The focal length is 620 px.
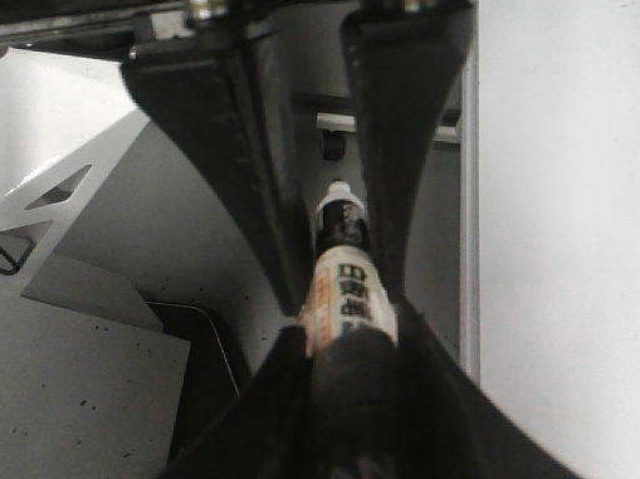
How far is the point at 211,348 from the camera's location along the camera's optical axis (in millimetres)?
956

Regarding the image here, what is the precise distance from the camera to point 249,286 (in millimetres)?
1135

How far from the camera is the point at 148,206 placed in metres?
1.18

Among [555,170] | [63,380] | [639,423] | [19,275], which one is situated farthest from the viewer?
[63,380]

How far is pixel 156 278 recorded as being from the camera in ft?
3.71

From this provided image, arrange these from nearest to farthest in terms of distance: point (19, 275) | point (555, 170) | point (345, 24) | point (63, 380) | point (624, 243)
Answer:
point (345, 24)
point (624, 243)
point (555, 170)
point (19, 275)
point (63, 380)

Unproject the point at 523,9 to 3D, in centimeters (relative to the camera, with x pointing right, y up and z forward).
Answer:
(16.5, 18.6, 48.8)

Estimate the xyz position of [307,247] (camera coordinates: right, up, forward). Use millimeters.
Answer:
(-3, -2, 149)

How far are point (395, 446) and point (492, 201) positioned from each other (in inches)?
16.11

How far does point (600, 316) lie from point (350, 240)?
26.9 cm

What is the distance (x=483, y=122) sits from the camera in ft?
1.62

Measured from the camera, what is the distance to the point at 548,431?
371 mm

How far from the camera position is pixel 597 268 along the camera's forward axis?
37.2 centimetres

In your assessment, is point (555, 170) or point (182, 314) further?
point (182, 314)

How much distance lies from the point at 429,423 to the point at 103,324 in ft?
2.09

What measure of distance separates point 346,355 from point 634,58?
1.230 ft

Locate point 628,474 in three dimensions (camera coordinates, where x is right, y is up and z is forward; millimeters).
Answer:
(160, -122, 326)

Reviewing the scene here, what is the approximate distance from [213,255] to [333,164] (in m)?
0.30

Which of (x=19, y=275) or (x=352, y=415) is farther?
(x=19, y=275)

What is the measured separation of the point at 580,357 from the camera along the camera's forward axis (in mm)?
367

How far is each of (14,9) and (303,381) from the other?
0.10 meters

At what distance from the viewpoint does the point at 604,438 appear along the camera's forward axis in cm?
34.2

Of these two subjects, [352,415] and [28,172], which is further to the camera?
[28,172]
